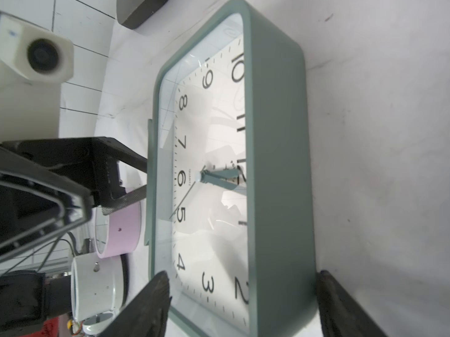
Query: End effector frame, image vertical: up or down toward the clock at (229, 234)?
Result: Up.
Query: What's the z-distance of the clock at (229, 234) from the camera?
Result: ~0.10 meters.
